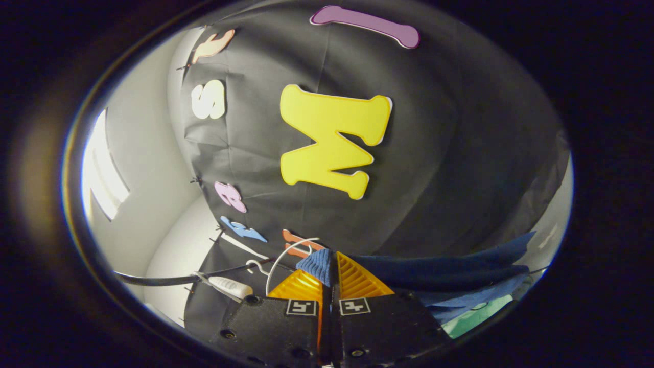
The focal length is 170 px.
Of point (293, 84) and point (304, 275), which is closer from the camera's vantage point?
point (304, 275)

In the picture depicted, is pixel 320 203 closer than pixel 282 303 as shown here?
No

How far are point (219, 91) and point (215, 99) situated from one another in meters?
0.047

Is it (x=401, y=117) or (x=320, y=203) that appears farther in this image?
(x=320, y=203)

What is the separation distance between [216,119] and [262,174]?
1.150 feet

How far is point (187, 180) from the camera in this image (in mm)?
1572

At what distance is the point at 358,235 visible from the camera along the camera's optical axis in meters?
0.611

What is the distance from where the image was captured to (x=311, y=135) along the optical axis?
1.372ft

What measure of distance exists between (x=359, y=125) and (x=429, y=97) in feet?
0.645

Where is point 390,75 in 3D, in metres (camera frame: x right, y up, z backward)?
(0.142, 0.288, -0.268)

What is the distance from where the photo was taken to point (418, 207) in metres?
0.469

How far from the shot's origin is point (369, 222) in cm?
56.0

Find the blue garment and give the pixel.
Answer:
(434, 273)

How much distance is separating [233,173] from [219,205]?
409 mm

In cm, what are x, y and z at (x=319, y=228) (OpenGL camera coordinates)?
(-3.4, -18.8, -65.4)

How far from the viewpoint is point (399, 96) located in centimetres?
29.4

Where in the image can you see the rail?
[169,280]

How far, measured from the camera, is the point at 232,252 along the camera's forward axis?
1.050 meters

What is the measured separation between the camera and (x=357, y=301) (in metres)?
0.066
